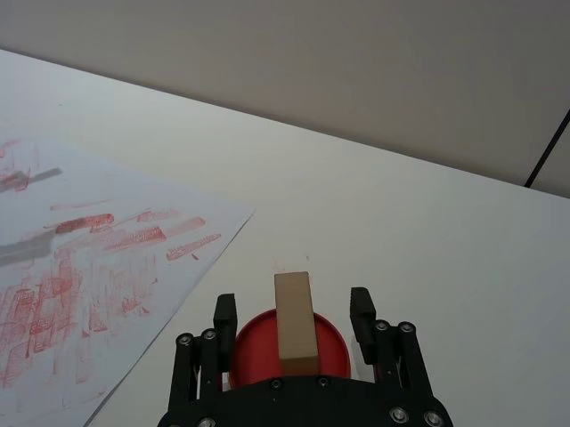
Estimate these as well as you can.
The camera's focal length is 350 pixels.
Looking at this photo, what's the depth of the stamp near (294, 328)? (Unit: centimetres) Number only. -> 15.1
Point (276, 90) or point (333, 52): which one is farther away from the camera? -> point (276, 90)
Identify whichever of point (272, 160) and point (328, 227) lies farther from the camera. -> point (272, 160)
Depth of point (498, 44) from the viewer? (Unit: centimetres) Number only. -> 26.4
